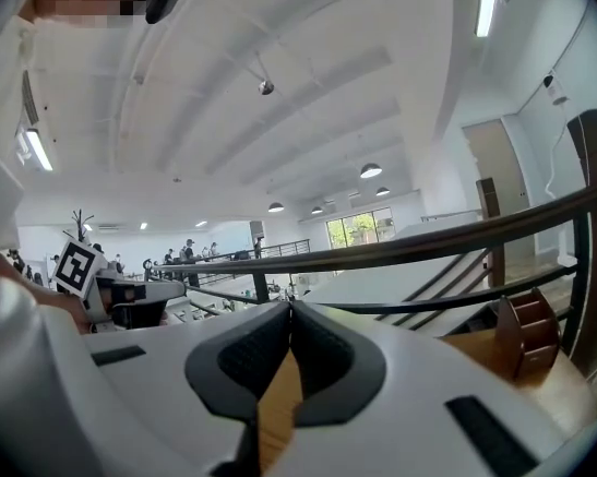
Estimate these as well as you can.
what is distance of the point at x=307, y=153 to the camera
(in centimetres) 437.4 centimetres
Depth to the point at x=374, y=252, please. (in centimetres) 52.7 centimetres
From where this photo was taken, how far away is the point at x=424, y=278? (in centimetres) 161.9 centimetres
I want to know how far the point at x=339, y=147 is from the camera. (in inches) 169.6 inches
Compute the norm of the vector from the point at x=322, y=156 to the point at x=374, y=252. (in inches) 194.4 inches
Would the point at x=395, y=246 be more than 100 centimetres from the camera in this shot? No
